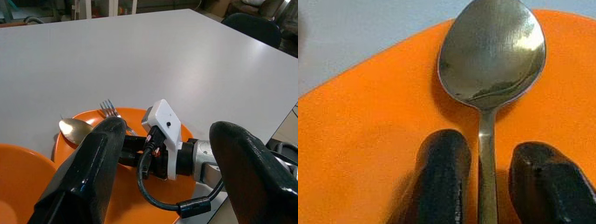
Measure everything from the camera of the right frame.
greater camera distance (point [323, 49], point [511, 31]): point [323, 49]
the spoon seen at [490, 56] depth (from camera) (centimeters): 14
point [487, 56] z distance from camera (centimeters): 14
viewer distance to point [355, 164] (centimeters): 12
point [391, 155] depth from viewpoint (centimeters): 12
